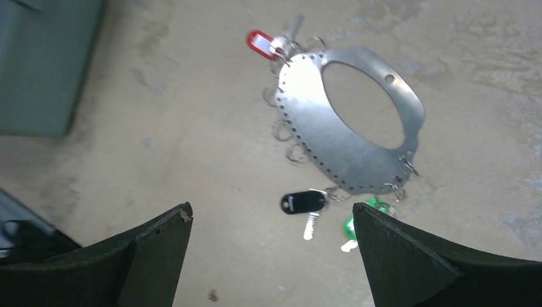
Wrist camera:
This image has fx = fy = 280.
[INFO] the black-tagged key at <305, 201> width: 21 mm
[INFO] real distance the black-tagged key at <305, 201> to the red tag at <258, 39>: 195 mm
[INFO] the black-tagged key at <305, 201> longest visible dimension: 52 mm
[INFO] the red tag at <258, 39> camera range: 326 mm
